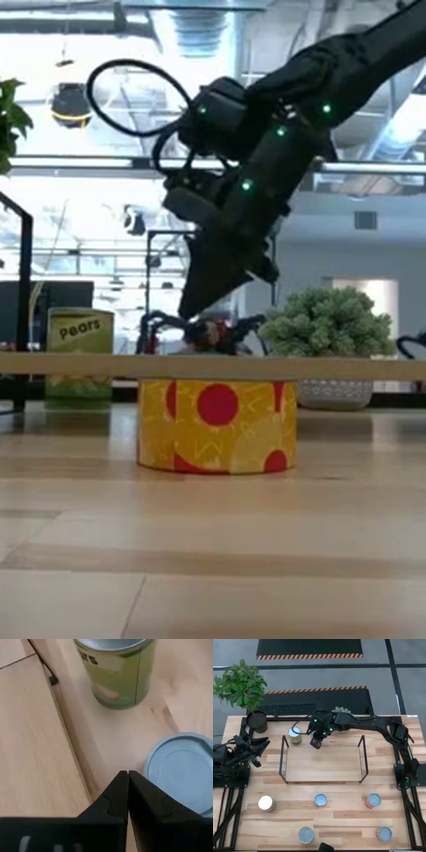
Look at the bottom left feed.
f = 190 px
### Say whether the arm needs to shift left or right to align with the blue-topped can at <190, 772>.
right

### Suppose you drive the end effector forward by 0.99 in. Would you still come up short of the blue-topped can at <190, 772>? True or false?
True

